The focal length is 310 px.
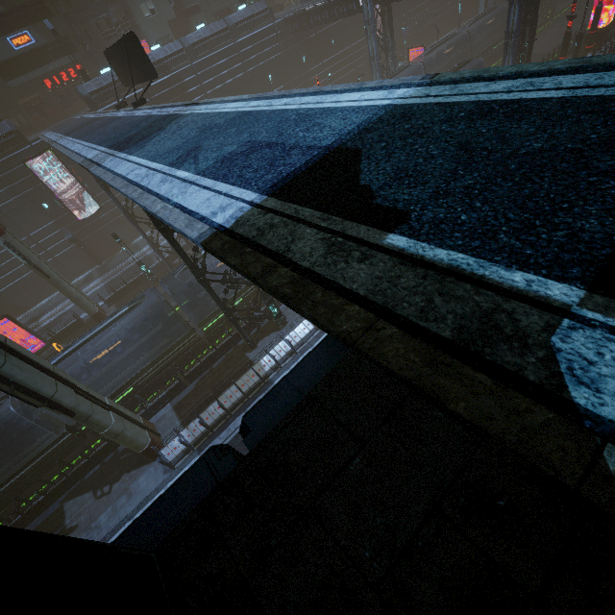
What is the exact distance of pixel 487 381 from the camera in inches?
65.0

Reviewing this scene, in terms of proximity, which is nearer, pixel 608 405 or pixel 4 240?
pixel 608 405

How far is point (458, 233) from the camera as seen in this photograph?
99.0 inches

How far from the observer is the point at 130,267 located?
106 ft

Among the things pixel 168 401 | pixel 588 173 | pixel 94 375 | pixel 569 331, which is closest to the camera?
pixel 569 331

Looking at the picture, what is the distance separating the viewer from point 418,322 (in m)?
2.10

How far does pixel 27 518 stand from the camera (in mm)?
15703

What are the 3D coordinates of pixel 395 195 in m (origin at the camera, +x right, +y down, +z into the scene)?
(0.91, -1.16, 3.18)

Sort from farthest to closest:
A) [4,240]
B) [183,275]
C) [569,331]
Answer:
[183,275] > [4,240] > [569,331]

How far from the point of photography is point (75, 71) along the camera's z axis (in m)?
36.7

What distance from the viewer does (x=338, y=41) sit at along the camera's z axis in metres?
43.2

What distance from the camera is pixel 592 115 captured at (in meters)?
3.03

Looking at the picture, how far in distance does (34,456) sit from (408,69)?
1769 inches

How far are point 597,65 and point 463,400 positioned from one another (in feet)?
15.6

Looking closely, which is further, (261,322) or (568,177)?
(261,322)

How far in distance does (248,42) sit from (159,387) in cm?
3973

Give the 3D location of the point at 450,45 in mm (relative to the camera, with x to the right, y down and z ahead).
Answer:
(16286, -29885, 35094)

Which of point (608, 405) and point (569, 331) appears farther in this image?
point (569, 331)

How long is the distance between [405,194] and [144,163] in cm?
729

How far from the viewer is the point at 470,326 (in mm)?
1941

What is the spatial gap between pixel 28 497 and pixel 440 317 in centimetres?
2534

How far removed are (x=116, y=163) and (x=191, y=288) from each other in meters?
11.5

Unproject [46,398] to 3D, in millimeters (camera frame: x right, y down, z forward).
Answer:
(-9677, 3368, 11406)
